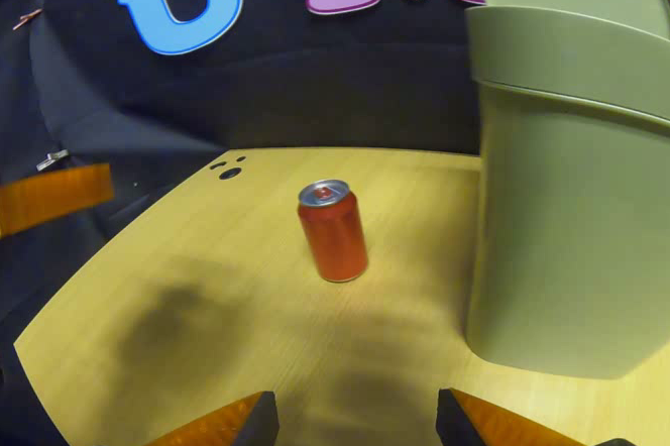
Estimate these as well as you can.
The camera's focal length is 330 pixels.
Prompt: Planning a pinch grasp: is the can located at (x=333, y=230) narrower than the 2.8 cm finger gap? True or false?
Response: False.

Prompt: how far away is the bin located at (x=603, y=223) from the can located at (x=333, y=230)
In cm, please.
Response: 24.3 cm.

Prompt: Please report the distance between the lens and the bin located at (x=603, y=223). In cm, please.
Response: 11.8 cm.

